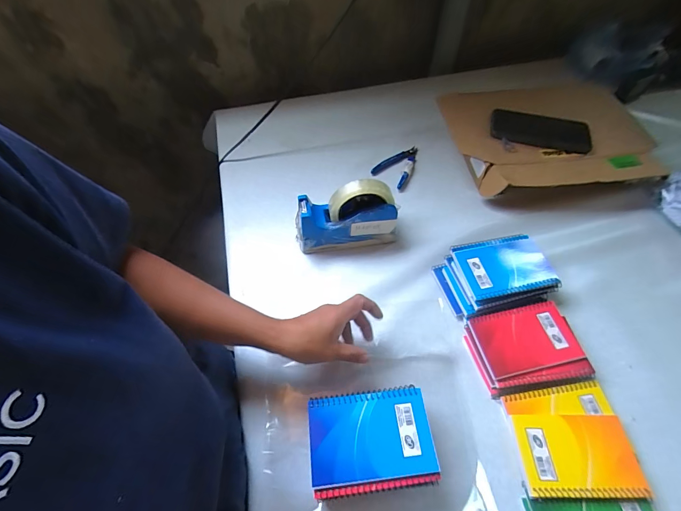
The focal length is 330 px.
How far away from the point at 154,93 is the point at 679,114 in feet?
4.036

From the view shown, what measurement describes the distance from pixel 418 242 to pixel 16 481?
0.501 m

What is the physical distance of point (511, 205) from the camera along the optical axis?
1.996 feet

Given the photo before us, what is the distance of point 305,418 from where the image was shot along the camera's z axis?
42.1 cm

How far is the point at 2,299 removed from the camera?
6.56 inches

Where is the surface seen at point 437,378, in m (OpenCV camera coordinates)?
(0.130, 0.163, 0.438)

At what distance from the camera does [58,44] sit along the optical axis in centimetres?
66.3

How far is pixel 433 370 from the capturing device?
0.442 meters

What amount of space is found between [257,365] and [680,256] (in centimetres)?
68.6

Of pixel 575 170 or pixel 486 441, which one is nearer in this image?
pixel 486 441

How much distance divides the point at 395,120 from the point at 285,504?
689 millimetres

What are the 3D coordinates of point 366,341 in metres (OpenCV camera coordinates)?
(0.035, 0.115, 0.439)

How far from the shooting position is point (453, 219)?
0.568 m

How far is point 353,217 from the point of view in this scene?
499 mm

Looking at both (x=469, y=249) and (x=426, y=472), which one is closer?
(x=426, y=472)

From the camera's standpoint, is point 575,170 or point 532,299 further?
point 575,170

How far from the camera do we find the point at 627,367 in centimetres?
45.2

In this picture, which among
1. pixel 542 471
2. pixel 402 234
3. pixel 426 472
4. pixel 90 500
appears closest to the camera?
pixel 90 500

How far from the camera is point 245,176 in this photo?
0.646 metres

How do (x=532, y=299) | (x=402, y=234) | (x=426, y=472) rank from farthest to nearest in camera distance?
(x=402, y=234)
(x=532, y=299)
(x=426, y=472)

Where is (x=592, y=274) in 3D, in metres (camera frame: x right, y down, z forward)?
(0.400, 0.030, 0.518)

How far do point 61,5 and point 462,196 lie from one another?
0.845 m

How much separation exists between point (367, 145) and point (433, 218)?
0.229 metres
